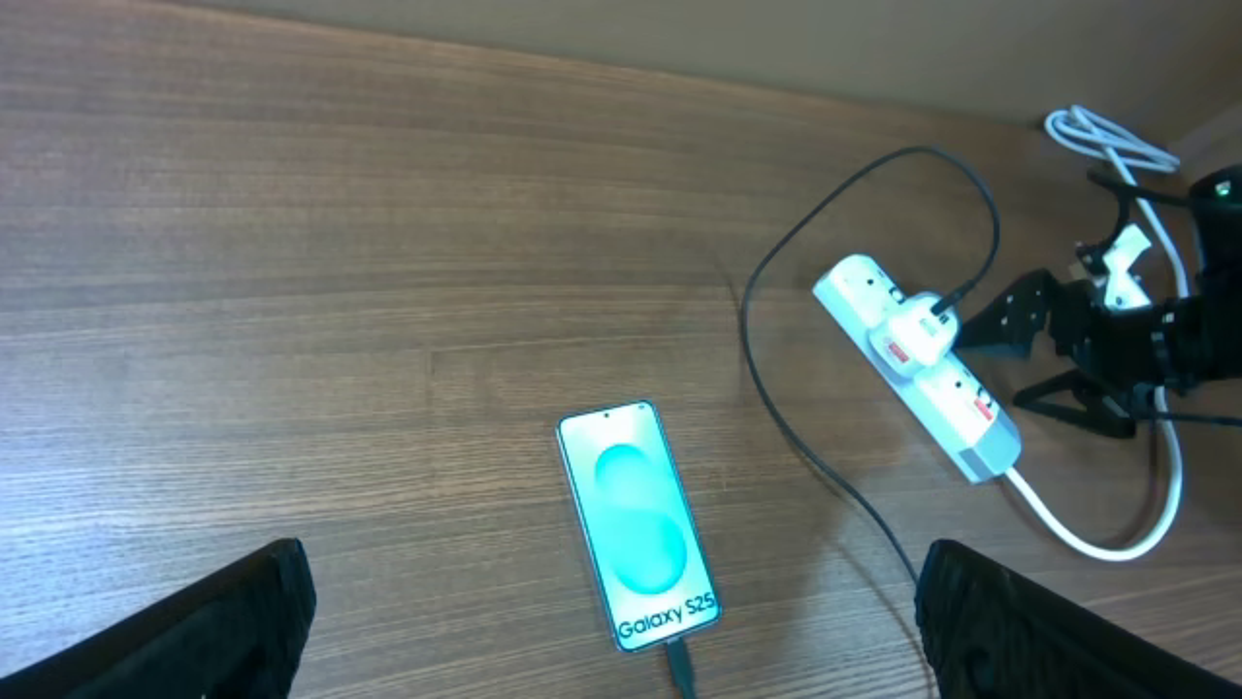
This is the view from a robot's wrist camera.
What gripper opening do I need for the phone?
Answer:
6.9 cm
Measure the phone for me, longest side.
Answer:
14.6 cm
